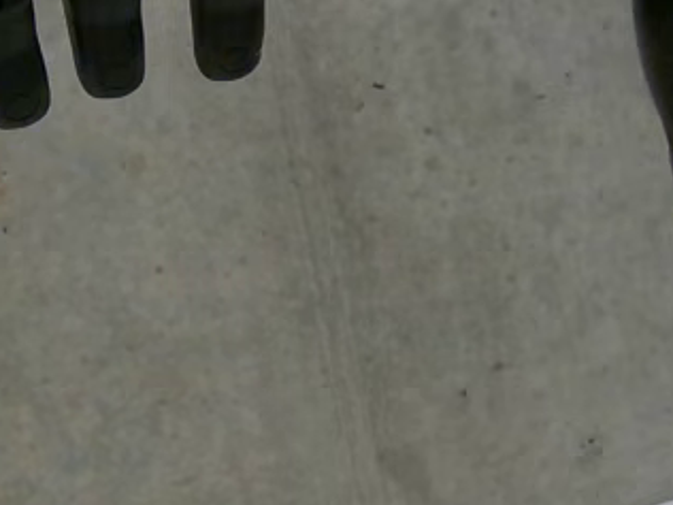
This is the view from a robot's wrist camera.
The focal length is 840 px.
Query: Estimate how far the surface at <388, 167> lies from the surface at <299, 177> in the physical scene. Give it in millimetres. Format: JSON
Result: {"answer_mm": 78}
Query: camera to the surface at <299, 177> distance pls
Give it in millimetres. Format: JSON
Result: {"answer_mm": 706}
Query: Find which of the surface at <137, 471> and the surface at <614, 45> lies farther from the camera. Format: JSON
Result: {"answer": "surface at <614, 45>"}
